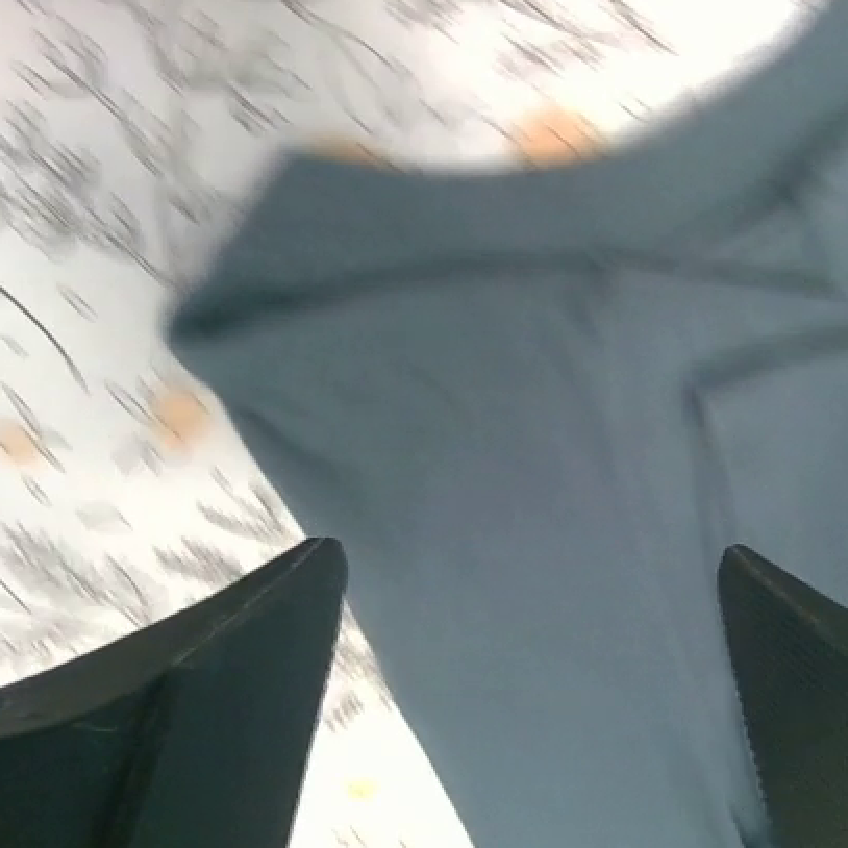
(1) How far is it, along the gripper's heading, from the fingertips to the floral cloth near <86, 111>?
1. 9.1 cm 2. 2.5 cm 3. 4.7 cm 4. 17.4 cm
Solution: 1
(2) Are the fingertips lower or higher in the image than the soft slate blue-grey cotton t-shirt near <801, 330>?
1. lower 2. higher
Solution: 1
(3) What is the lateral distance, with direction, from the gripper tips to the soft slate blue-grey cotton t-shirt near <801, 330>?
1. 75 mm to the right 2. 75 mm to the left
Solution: 1
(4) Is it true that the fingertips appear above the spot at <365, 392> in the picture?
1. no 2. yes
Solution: 1
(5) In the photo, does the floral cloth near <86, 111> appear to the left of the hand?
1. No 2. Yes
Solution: 2
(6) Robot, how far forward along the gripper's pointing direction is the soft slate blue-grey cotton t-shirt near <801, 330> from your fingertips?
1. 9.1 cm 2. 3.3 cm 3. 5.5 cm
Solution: 1
